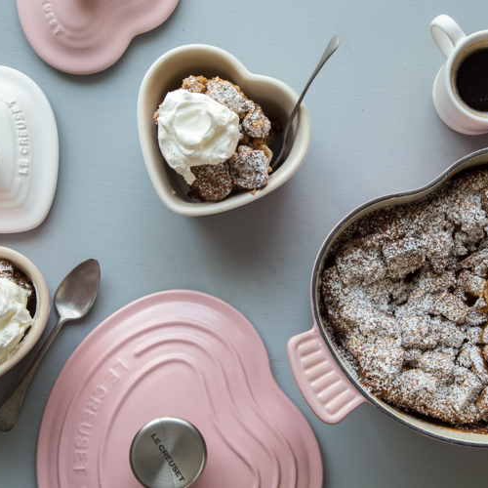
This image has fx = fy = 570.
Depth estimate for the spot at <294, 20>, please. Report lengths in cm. About 40.7 centimetres
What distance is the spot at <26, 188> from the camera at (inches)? About 15.6 inches
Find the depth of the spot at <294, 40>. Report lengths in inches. About 16.0 inches
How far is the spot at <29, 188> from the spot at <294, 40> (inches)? About 8.4 inches
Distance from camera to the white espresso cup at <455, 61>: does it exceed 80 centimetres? No
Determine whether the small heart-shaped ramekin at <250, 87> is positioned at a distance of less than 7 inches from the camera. No
